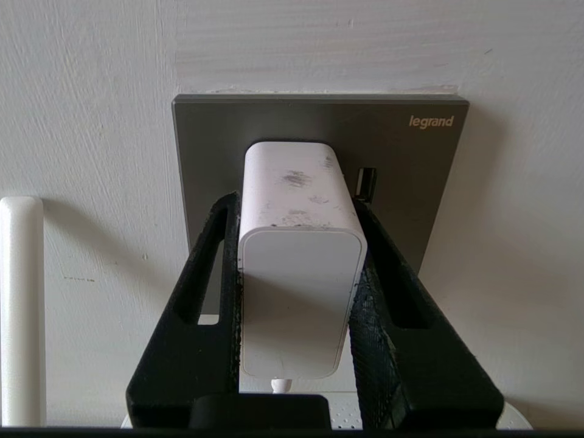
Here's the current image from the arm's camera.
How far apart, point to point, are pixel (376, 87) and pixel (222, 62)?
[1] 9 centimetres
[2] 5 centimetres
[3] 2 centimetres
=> [2]
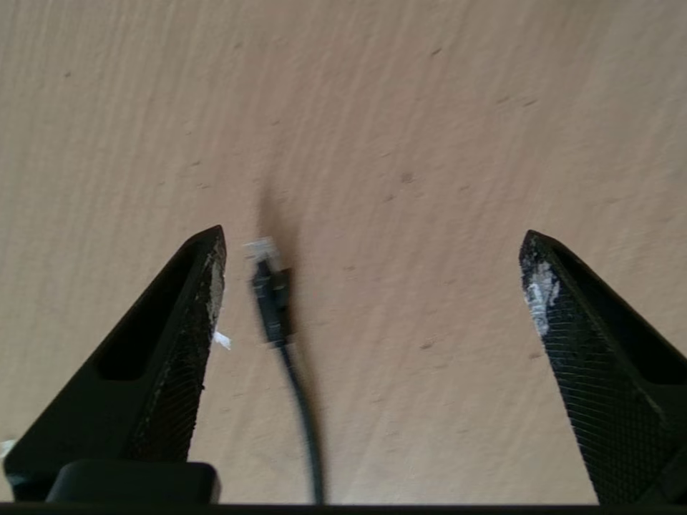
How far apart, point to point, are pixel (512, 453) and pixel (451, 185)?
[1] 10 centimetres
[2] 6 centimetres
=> [1]
